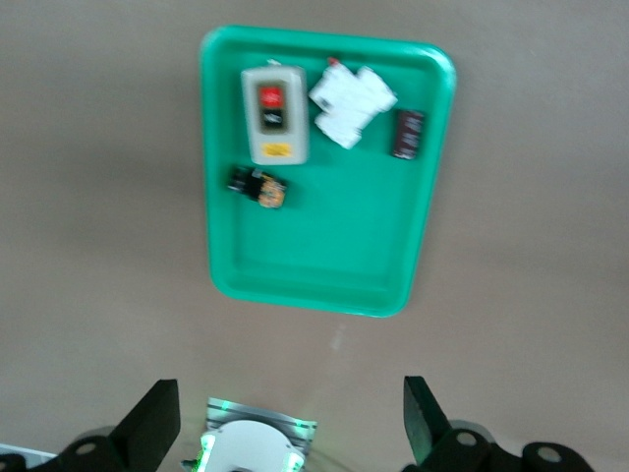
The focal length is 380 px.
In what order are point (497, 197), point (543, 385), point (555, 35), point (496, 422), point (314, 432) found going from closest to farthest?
point (555, 35), point (497, 197), point (543, 385), point (496, 422), point (314, 432)

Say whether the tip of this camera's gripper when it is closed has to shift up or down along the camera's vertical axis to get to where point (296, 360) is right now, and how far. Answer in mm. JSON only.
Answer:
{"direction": "down", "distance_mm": 121}

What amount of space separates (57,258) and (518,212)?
0.624m

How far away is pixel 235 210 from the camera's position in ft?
1.596

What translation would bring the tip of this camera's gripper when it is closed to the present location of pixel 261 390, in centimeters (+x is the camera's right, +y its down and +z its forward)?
(-8.0, 18.3, 45.3)

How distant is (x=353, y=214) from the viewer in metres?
0.473

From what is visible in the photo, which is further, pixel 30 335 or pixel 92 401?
pixel 92 401

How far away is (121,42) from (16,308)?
0.454m

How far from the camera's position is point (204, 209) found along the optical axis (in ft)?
1.604

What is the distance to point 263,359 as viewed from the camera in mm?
588

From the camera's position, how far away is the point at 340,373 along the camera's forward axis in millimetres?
584

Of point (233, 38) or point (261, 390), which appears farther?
point (261, 390)

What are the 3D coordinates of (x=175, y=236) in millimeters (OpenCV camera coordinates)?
(-191, -5, 510)

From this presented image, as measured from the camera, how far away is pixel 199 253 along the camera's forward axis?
51.8cm

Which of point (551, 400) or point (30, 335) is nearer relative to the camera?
point (551, 400)

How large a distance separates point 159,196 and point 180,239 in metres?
0.063

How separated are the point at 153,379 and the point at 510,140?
632 mm

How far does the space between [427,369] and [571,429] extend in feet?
0.828

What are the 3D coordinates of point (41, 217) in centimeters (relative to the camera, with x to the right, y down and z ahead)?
(-38.0, -3.1, 51.9)

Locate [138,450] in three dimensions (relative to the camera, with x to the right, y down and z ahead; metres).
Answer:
(-0.055, 0.065, 0.116)

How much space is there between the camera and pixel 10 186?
503 millimetres

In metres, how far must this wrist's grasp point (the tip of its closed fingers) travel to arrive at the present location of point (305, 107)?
0.330

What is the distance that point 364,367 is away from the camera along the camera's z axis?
57.4cm

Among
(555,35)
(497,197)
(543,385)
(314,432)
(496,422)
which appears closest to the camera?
(555,35)

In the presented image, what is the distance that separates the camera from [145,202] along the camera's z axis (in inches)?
19.40

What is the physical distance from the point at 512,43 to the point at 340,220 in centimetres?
26.0

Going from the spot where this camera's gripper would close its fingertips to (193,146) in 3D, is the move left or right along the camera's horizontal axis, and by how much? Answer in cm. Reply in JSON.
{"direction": "left", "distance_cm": 13.9}
